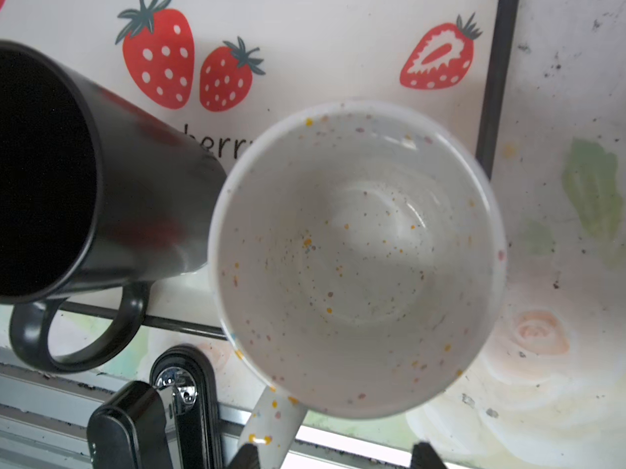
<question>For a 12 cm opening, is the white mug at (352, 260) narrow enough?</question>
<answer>yes</answer>
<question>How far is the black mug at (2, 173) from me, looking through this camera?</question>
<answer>14 cm</answer>
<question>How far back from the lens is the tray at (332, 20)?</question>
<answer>18 cm</answer>
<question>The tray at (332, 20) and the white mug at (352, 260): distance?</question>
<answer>13 cm</answer>
